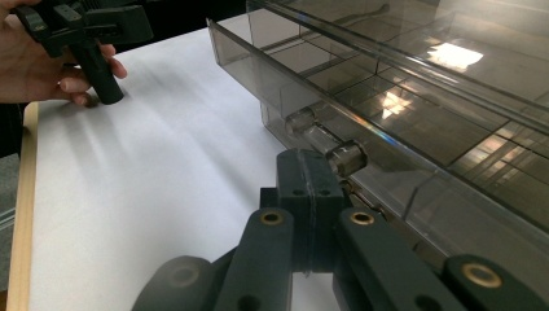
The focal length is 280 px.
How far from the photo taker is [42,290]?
164 millimetres

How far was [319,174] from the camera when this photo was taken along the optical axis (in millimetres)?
86

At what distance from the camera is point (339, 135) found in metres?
0.099

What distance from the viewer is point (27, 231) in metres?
0.214

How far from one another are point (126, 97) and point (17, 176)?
1378 millimetres

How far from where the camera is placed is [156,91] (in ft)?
1.031

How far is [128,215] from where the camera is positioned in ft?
0.643

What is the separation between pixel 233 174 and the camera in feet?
0.700

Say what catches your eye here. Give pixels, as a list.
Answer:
- clear round drawer knob (347, 158)

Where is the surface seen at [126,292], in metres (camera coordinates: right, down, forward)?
(-0.084, 0.077, 0.158)

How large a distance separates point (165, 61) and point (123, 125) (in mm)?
132

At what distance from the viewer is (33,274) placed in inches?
6.77

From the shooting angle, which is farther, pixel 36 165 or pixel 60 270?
pixel 36 165

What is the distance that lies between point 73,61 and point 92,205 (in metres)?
0.182

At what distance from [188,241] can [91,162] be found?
0.130 metres

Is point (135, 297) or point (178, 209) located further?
point (178, 209)

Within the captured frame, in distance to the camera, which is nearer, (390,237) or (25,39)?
(390,237)

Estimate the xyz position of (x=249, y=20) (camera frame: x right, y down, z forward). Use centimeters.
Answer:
(-1.6, -8.6, 17.9)
